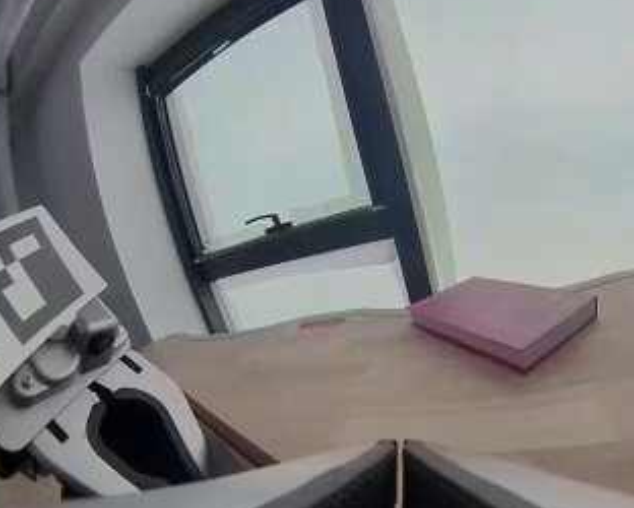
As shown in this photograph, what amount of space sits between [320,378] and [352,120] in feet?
2.29

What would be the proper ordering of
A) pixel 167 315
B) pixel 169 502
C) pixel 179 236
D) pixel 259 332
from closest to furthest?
1. pixel 169 502
2. pixel 259 332
3. pixel 167 315
4. pixel 179 236

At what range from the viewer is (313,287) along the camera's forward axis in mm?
1114

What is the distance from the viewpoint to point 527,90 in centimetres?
66.6

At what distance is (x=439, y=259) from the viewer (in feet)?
2.89

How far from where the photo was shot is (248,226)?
1.22 m

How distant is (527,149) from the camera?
70.1 cm

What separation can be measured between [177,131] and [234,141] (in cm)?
31.5

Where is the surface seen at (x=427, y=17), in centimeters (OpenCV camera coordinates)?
(27.8, -70.4, 75.3)

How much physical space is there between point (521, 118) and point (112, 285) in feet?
4.88

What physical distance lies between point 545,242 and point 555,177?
0.629ft

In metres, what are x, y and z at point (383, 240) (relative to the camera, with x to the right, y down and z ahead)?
(0.201, -0.043, 0.933)

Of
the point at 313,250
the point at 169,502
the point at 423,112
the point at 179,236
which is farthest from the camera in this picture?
the point at 179,236

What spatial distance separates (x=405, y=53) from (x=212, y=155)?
79.6 cm

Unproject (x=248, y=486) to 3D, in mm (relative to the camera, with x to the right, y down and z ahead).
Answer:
(-20, 56, 64)

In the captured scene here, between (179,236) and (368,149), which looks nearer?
(368,149)

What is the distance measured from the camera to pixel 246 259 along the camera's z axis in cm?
120.2

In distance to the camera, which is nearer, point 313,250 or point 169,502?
point 169,502

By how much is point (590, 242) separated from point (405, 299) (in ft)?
1.95

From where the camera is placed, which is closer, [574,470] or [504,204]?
[574,470]

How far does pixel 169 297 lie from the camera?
1.20 metres

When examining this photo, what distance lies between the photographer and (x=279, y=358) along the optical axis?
52.9cm

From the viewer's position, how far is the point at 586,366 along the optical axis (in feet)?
0.71
